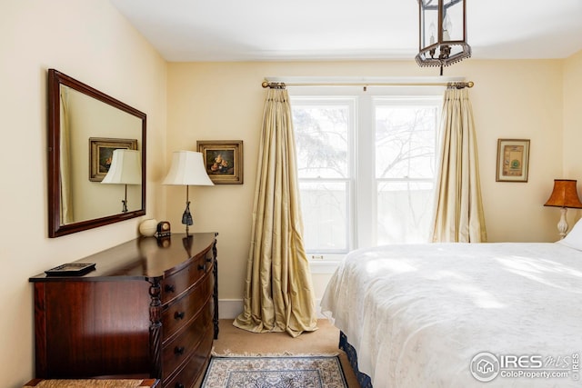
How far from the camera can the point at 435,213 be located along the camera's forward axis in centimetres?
300

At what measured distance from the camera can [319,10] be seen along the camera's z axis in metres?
2.27

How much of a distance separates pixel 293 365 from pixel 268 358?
21 cm

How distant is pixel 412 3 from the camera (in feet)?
7.08

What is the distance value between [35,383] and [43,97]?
1321mm

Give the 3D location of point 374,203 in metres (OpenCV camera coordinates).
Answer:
(0.88, 0.11, 3.21)

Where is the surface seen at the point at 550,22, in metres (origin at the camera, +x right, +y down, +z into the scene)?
(2.08, -1.37, 2.43)

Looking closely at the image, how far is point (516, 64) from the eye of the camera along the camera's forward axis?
3.09 meters

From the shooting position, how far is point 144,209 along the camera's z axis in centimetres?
255

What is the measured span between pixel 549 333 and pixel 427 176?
235cm

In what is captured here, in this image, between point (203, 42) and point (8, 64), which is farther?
point (203, 42)

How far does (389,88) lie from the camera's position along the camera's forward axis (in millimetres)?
3115

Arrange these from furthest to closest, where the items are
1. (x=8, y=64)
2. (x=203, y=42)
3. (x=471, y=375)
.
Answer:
(x=203, y=42)
(x=8, y=64)
(x=471, y=375)

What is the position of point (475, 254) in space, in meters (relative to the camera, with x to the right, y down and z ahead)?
(1.30, 0.43, 2.14)

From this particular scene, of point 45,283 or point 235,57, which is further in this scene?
point 235,57

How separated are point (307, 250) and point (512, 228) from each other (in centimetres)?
211

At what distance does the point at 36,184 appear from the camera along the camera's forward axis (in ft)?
4.81

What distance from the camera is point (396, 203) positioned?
323 centimetres

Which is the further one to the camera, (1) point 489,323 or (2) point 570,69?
(2) point 570,69

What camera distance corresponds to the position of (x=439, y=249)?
2.30 metres

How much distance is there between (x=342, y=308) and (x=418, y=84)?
234cm

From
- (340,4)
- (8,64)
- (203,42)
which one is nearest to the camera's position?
(8,64)

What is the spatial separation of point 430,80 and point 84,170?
305 cm
